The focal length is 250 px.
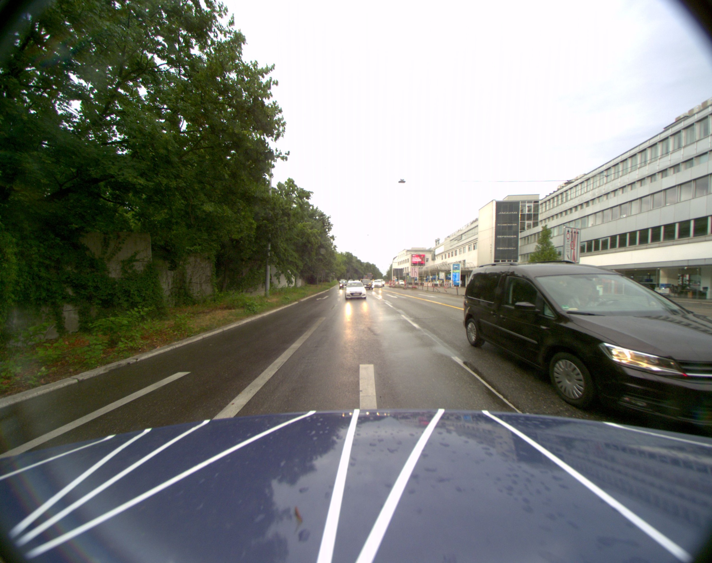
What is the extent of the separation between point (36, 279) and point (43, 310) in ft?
2.83

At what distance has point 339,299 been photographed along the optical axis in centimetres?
2184

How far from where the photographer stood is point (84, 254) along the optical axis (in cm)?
753

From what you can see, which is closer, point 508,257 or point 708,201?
point 708,201

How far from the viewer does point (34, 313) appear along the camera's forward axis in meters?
6.47

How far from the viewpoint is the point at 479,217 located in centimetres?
6325

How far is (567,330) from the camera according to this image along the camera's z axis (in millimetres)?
3073

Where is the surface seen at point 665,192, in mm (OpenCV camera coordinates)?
(30386, -9063, 24674)

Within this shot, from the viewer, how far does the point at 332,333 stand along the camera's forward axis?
8.10 metres

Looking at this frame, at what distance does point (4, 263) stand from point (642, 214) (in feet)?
142

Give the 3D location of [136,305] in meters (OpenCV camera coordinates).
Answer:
(-7.27, 0.68, 8.22)

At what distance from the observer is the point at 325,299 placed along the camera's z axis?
2173cm

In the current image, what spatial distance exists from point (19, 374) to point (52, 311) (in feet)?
11.6

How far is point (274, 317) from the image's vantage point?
1201cm

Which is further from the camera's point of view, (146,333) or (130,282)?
(130,282)

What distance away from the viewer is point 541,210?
5237cm

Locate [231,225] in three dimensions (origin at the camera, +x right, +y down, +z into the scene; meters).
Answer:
(-4.73, -2.19, 9.42)

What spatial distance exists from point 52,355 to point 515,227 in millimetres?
63862

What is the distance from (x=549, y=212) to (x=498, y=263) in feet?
43.5

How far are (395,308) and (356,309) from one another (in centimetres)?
220

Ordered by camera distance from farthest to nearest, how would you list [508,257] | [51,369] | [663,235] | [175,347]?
[508,257]
[663,235]
[175,347]
[51,369]

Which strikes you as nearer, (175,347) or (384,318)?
(175,347)

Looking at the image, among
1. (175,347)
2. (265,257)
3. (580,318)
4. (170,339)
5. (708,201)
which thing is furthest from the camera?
(708,201)
